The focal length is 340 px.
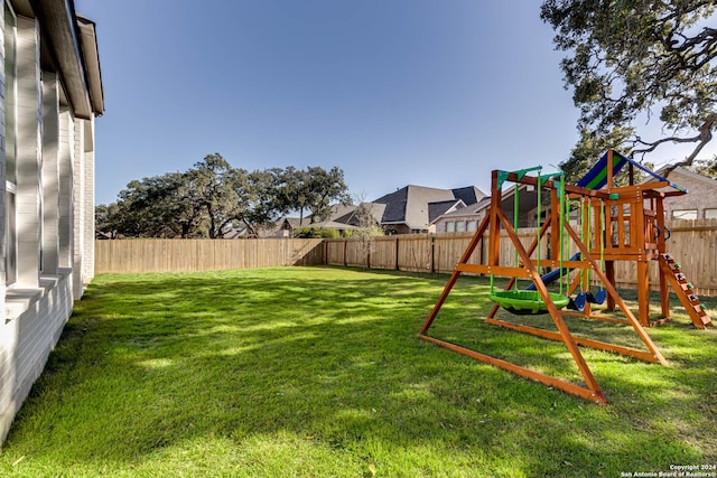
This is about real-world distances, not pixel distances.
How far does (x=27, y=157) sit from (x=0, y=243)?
1.29 m

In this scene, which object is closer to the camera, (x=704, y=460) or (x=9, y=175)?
(x=704, y=460)

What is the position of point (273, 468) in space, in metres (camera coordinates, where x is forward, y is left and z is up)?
(1.67, 0.42, -1.14)

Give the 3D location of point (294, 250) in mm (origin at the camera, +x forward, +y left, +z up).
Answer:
(17406, 3322, -578)

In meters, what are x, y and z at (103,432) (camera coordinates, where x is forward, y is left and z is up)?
(1.99, 1.50, -1.14)

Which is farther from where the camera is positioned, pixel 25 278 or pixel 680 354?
pixel 680 354

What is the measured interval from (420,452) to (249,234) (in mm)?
32068

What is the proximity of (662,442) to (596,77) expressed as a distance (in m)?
10.8

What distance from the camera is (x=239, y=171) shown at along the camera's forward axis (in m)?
26.8

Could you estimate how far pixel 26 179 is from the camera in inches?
109

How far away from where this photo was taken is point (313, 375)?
288cm

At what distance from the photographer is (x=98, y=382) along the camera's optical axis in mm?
2705

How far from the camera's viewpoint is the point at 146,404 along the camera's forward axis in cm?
235

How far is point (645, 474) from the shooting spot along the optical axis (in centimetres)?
167

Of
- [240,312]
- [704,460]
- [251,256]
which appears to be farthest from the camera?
[251,256]

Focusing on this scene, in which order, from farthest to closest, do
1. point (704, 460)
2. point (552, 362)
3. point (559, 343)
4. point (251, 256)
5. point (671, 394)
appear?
point (251, 256)
point (559, 343)
point (552, 362)
point (671, 394)
point (704, 460)

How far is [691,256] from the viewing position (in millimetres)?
7699

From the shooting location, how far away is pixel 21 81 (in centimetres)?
268

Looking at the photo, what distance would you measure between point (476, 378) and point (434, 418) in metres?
0.81

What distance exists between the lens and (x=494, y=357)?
3.32 meters

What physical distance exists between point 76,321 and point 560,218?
6338 millimetres

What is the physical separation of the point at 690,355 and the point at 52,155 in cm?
715

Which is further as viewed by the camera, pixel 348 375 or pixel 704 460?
pixel 348 375
